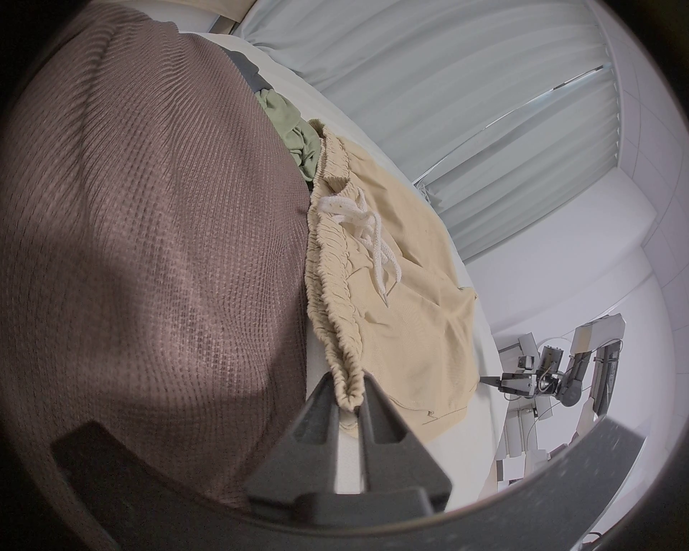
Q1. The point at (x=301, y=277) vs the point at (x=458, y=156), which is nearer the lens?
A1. The point at (x=301, y=277).

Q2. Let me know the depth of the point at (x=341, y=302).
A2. 10.7 cm.

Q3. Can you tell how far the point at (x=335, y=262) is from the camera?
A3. 12.2 cm.

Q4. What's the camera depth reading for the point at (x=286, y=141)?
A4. 14.6 cm.

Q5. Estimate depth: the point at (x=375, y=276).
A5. 16.1 cm.

